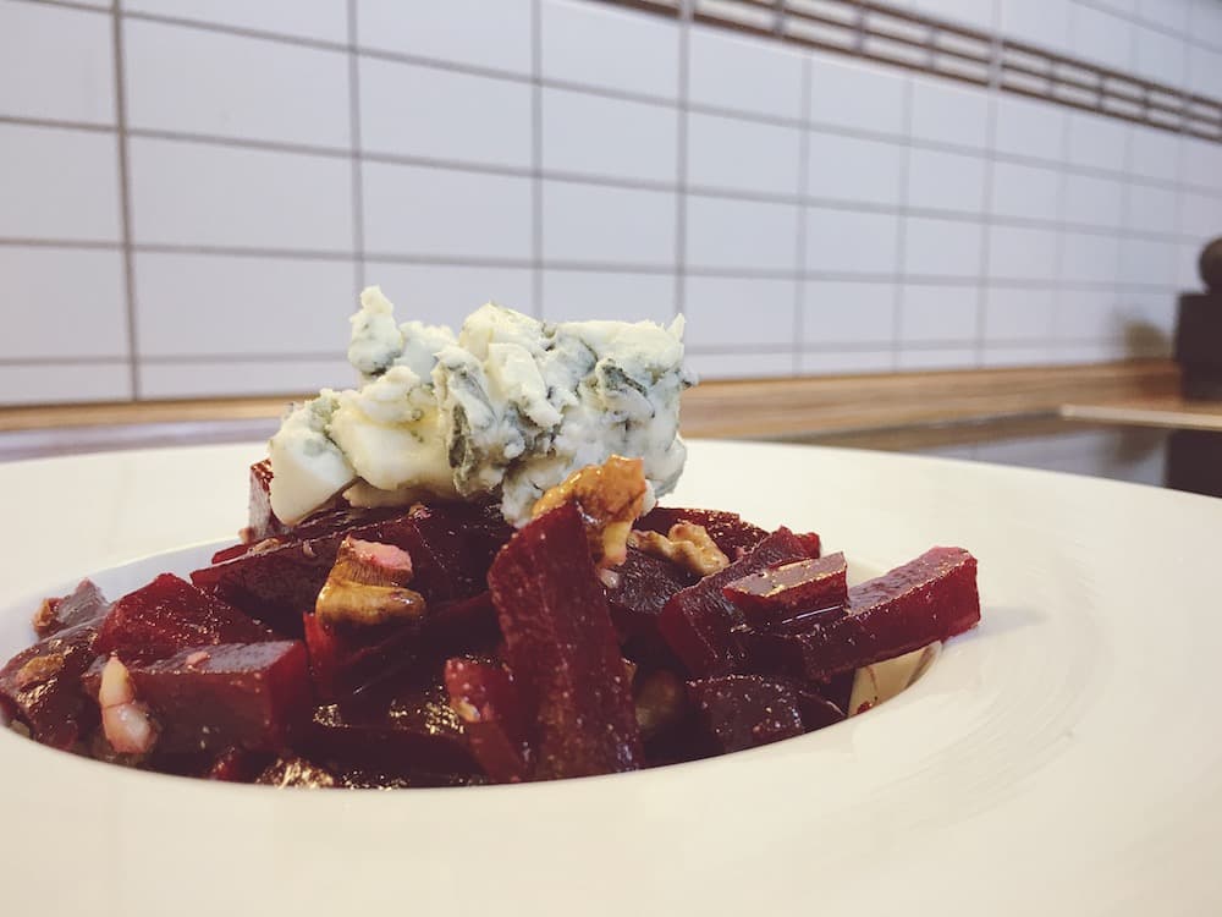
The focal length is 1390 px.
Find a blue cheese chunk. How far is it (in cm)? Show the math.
Position in the image: (496, 408)
Edges: (280, 434), (691, 383)
Size in the image = sqrt((691 - 280)**2 + (434 - 383)**2) = 414 px
Physical size ~ 6.2 cm
Distance from the camera = focal length * physical size / size in the image = 1390 * 6.2 / 414 = 20.8 cm
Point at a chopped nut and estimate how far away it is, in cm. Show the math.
Position in the image: (603, 504)
Edges: (599, 566), (607, 459)
Size in the image = sqrt((607 - 599)**2 + (566 - 459)**2) = 107 px
Physical size ~ 1.5 cm
Distance from the camera = focal length * physical size / size in the image = 1390 * 1.5 / 107 = 19.5 cm
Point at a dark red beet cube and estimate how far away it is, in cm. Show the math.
Position in the image: (563, 651)
Edges: (534, 521), (593, 773)
Size in the image = sqrt((593 - 534)**2 + (773 - 521)**2) = 259 px
Physical size ~ 3.2 cm
Distance from the camera = focal length * physical size / size in the image = 1390 * 3.2 / 259 = 17.2 cm
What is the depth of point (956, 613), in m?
0.20
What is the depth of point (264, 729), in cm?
17.3
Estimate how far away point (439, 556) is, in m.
0.20
